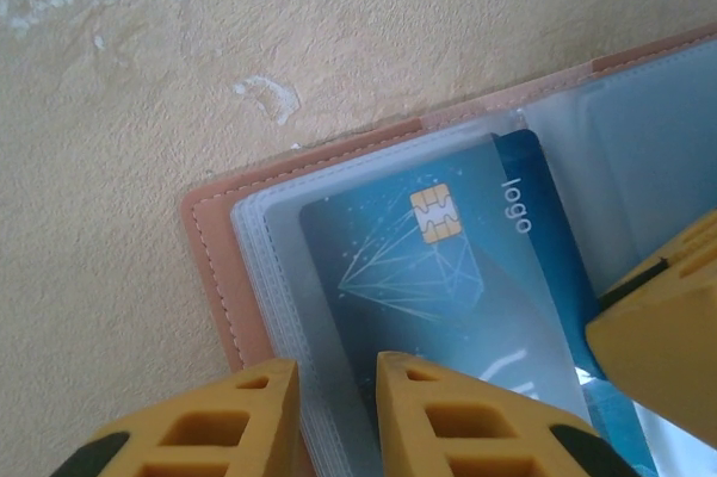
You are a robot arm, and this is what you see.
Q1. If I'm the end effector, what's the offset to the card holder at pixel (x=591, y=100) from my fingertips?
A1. Right: 5.8cm / up: 4.7cm / forward: 3.6cm

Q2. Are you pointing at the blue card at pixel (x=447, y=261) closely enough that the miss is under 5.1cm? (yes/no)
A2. Yes

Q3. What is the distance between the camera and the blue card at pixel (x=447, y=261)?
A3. 9.8cm

